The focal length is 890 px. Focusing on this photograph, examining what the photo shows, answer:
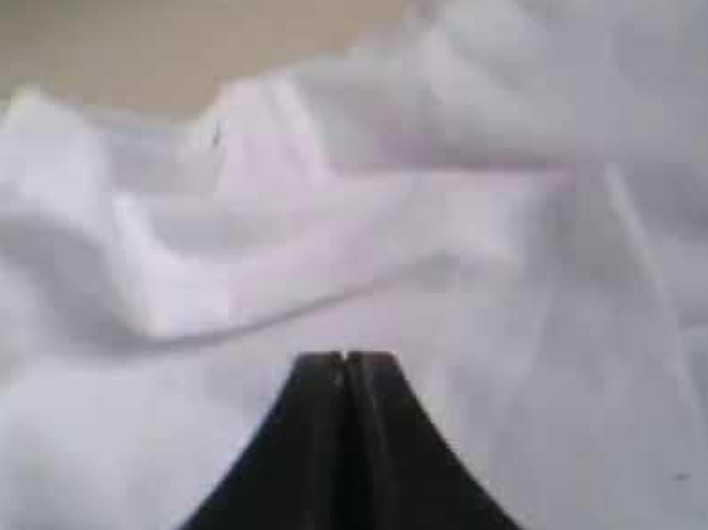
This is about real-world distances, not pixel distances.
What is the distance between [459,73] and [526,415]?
3.66 inches

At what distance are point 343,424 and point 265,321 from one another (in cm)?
15.2

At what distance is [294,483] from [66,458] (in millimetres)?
183

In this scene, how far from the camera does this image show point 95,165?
0.263 m

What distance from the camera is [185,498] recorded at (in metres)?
0.244

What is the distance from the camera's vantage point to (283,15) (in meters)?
0.259

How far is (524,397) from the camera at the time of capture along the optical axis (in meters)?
0.228

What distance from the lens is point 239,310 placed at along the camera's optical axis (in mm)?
249

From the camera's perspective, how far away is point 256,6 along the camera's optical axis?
10.32 inches

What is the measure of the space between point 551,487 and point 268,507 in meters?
0.156

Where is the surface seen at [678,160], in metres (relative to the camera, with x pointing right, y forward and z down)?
(0.083, 0.228, -0.027)

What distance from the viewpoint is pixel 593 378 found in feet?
0.739

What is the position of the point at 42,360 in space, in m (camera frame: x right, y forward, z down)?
(-0.090, 0.261, 0.027)

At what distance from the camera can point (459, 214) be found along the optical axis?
238mm

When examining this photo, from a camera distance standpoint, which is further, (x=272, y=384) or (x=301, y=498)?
(x=272, y=384)

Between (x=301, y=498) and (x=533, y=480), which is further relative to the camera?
(x=533, y=480)

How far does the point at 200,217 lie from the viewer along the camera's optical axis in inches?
10.03

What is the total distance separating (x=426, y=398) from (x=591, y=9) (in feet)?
0.373

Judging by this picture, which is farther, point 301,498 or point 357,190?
point 357,190

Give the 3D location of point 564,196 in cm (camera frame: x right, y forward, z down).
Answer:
(5.5, 23.3, -1.8)

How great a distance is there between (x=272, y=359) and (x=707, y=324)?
0.111 meters
